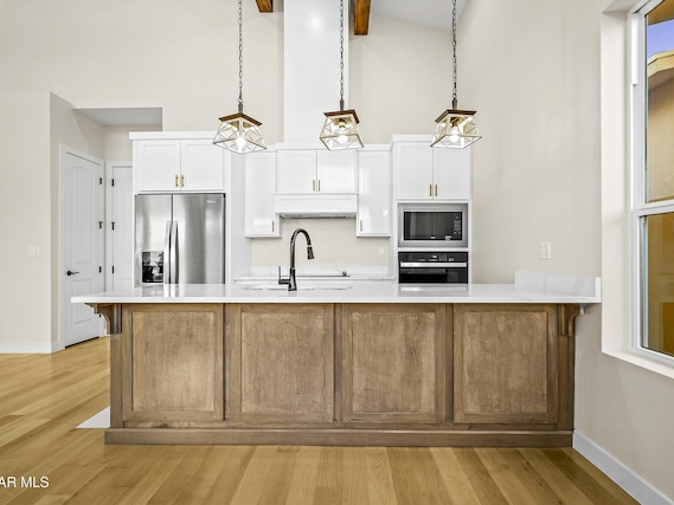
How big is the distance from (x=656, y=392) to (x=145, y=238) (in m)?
4.48

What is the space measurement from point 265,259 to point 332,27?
2814mm

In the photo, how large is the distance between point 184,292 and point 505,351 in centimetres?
197

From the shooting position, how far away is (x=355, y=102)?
5.37m

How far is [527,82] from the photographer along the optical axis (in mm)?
3045

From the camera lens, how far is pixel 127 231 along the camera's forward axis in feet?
20.1

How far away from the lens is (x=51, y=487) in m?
2.12

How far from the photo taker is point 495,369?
2.49m

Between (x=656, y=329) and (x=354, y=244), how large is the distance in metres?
3.58

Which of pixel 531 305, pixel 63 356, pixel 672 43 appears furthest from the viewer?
pixel 63 356

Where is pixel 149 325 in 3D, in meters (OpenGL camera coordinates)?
(-1.11, -0.44, -2.61)

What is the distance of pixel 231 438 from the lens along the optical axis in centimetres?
256

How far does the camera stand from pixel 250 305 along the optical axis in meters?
2.58

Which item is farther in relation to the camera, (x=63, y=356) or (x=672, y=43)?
(x=63, y=356)

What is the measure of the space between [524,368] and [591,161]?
1199mm

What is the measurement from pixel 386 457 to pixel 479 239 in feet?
8.50

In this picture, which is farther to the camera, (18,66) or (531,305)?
(18,66)

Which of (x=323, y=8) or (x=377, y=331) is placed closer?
(x=377, y=331)

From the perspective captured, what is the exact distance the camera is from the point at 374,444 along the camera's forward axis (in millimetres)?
2511

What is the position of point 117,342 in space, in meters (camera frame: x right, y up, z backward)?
(-1.30, -0.54, -2.61)

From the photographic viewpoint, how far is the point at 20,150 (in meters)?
5.00

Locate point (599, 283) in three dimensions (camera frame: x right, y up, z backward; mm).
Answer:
(1350, -158, -2203)

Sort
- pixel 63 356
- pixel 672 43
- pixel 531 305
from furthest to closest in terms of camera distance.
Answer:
pixel 63 356
pixel 531 305
pixel 672 43
